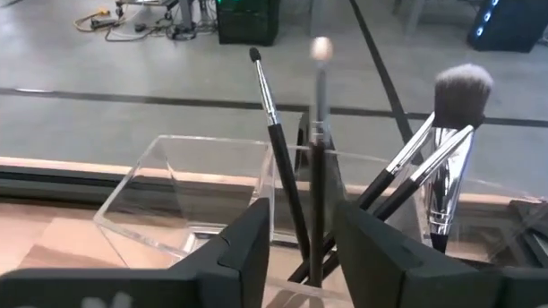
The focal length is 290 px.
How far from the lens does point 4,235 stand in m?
0.189

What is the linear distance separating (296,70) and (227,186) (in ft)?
6.733

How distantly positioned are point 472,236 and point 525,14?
301.7 cm

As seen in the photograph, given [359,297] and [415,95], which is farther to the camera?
[415,95]

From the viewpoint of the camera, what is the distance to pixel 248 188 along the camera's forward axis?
7.36 inches

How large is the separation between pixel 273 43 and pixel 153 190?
2.468 metres

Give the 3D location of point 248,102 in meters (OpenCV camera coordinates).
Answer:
(-0.159, -0.320, 1.818)

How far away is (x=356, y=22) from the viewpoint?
2861 millimetres

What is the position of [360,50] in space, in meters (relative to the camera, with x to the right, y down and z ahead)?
(0.715, -0.854, 2.405)

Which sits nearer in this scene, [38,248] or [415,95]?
[38,248]

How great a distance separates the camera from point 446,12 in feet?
9.518

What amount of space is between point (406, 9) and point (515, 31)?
3.050 feet

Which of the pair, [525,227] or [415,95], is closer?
[525,227]

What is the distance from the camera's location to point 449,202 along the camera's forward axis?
0.120m

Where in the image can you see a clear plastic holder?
(166, 197)

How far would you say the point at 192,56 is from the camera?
2.264 meters

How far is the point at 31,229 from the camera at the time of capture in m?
0.193

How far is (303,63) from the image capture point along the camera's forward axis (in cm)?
221.4
